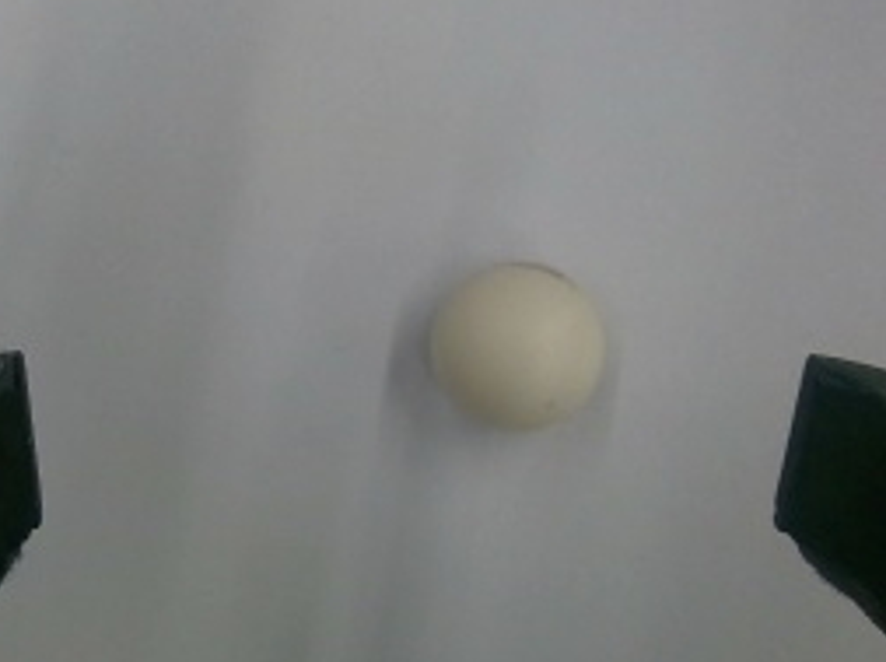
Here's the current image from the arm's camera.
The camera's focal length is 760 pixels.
The real-world width of the ball at pixel <516, 345> is close to 3.8 centimeters.
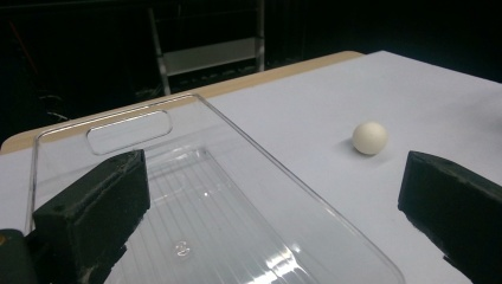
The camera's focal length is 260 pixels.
The real-world width of the small white ball at pixel <369, 139> is close to 4.0 centimeters.
